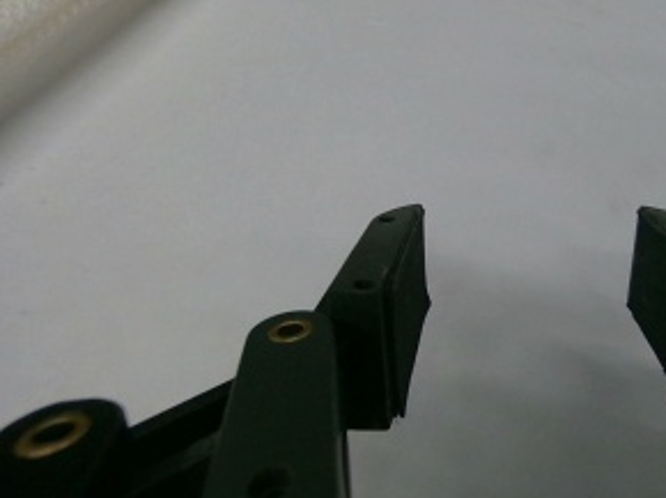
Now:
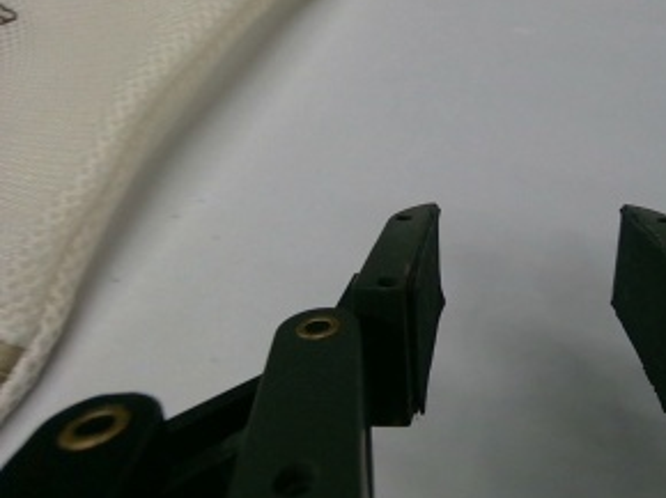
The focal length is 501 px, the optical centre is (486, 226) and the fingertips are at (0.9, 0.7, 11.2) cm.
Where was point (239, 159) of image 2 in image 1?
[81, 131]
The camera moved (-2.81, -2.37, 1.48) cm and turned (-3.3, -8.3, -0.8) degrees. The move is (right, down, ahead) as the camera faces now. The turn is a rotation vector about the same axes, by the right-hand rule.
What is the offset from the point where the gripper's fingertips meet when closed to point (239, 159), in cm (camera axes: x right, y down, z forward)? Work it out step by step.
Match in image 1: (81, 131)
Lens distortion: small
Without the rotation = (81, 131) rotated by (3.3, 8.3, 0.8) degrees = (187, 107)
Parallax in x = 187 - 239 = -52 px
Pixels from centre = 187 - 486 = -299 px
Depth = (focal length * move right - pixels from centre * move ahead) / parallax = (501 * (-2.81) - (-299) * 1.48) / (-52) = (-1407.81 - (-442.52)) / (-52) = -965.29 / (-52) = 18.6 cm
Right of the camera = (x - centre x) * depth / focal length = (239 - 486) * 18.6 / 501 = -9.2 cm
Down from the camera = (y - centre y) * depth / focal length = (159 - 226) * 18.6 / 501 = -2.5 cm
Offset = (right, down, depth) - fingertips = (-9.2, -2.5, 18.6) - (0.9, 0.7, 11.2) = (-10.1, -3.2, 7.4) cm
Between the fingers? no
